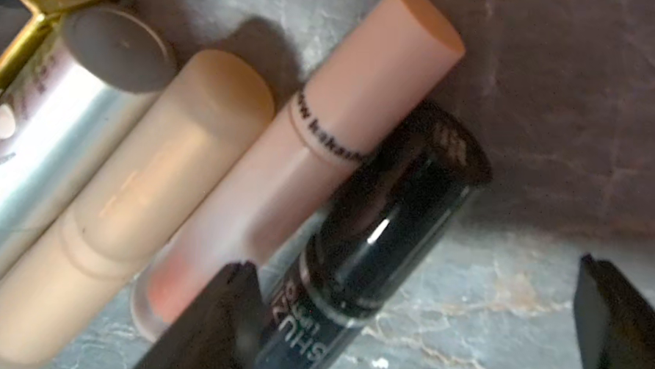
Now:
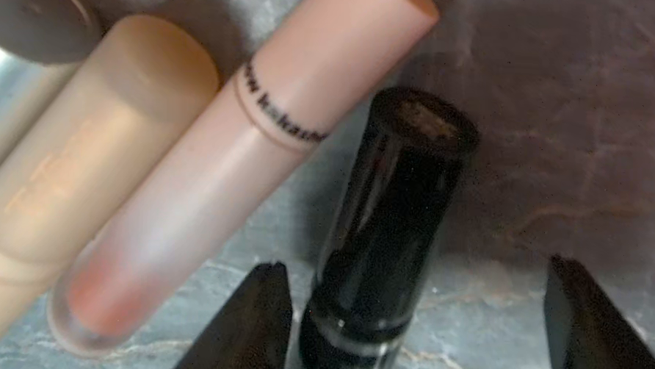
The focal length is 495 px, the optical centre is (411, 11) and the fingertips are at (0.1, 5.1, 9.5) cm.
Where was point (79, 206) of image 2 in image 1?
[158, 213]
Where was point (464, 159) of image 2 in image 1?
[485, 179]
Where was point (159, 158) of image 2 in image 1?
[225, 173]
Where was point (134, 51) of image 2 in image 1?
[205, 82]
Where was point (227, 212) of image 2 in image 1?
[281, 221]
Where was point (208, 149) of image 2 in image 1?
[266, 166]
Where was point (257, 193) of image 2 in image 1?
[306, 205]
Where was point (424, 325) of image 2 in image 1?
[455, 331]
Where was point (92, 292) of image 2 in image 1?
[167, 288]
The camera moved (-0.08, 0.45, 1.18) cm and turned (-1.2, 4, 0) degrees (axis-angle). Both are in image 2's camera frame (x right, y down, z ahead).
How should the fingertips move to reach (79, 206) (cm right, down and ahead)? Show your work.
Match in image 1: (158, 213)
Lens distortion: small
With the camera's turn undone = (158, 213) rotated by (1.2, -4, 0) degrees = (115, 209)
Disparity in x = 115 - 79 = 36 px
Pixels from centre = 115 - 411 = -296 px
Depth = (focal length * move right - pixels from centre * move ahead) / disparity = (495 * (-0.08) - (-296) * 1.18) / 36 = (-39.6 - (-349.28)) / 36 = 309.68 / 36 = 8.6 cm
Right of the camera ~ -5.8 cm
Down from the camera ~ 3.2 cm
From the fingertips = (right, down, depth) - fingertips = (-5.8, 3.2, 8.6) - (0.1, 5.1, 9.5) = (-5.9, -1.9, -0.9) cm
Is that point where the fingertips would close? no
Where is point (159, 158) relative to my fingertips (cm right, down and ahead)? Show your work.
Match in image 1: (225, 173)
Lens distortion: small
With the camera's turn undone = (225, 173) rotated by (1.2, -4, 0) degrees = (186, 166)
Disparity in x = 186 - 159 = 27 px
Pixels from centre = 186 - 411 = -225 px
Depth = (focal length * move right - pixels from centre * move ahead) / disparity = (495 * (-0.08) - (-225) * 1.18) / 27 = (-39.6 - (-265.5)) / 27 = 225.9 / 27 = 8.4 cm
Right of the camera ~ -4.3 cm
Down from the camera ~ 2.3 cm
From the fingertips = (right, down, depth) - fingertips = (-4.3, 2.3, 8.4) - (0.1, 5.1, 9.5) = (-4.4, -2.8, -1.1) cm
Is that point where the fingertips would close? no
